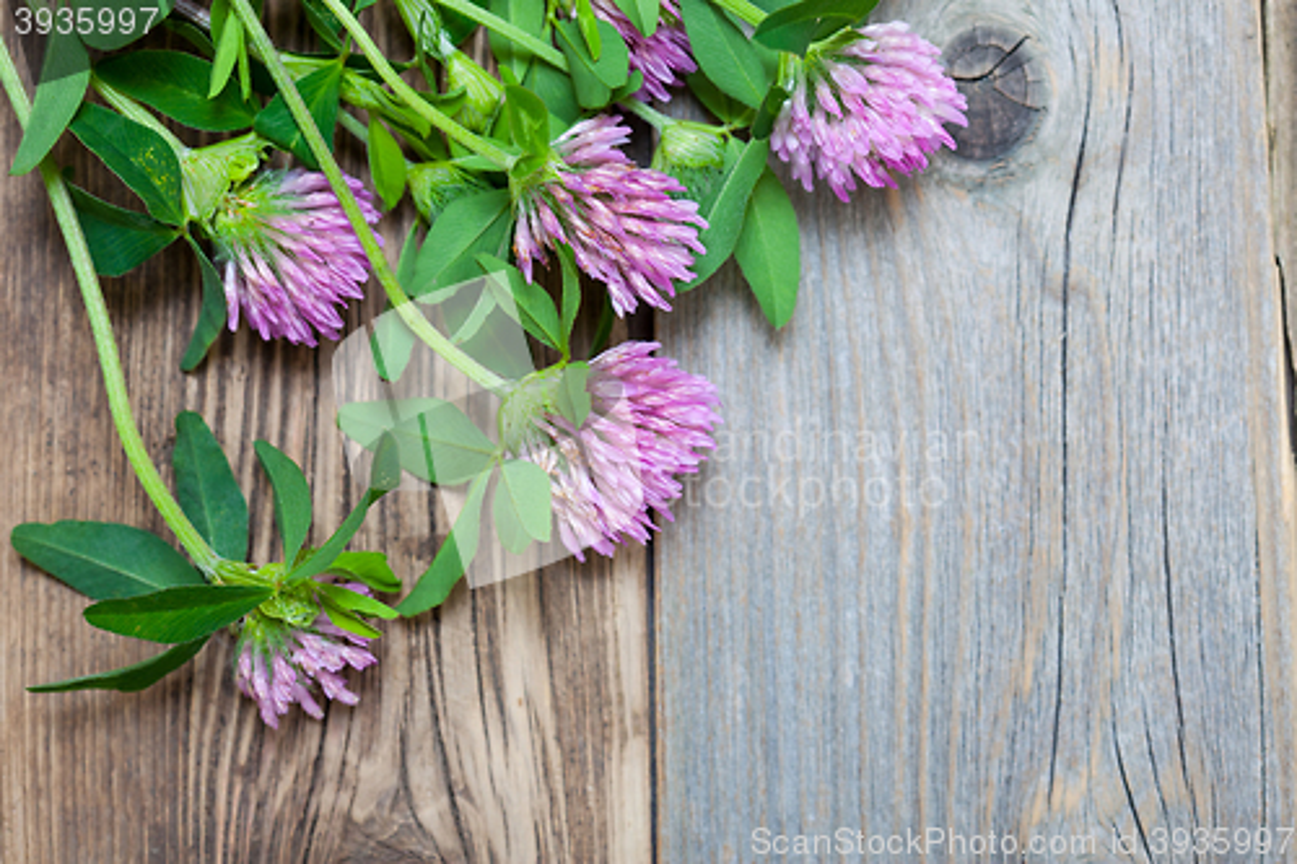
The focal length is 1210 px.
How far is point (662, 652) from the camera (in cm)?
18.0
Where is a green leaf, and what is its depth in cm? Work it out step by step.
Location: (102, 559)
Edge pixels: (11, 540), (201, 577)
Apparent size = sqrt((201 - 11)^2 + (577 - 540)^2) = 194 px
Physical size: about 2.7 cm
Depth = focal length * physical size / apparent size = 1210 * 2.7 / 194 = 16.8 cm
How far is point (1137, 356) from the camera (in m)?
0.177
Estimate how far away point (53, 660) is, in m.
0.177
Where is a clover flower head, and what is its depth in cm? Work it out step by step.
Location: (626, 447)
Edge pixels: (566, 546), (675, 364)
Apparent size = sqrt((675 - 566)^2 + (546 - 364)^2) = 212 px
Physical size: about 2.7 cm
Depth = focal length * physical size / apparent size = 1210 * 2.7 / 212 = 15.4 cm
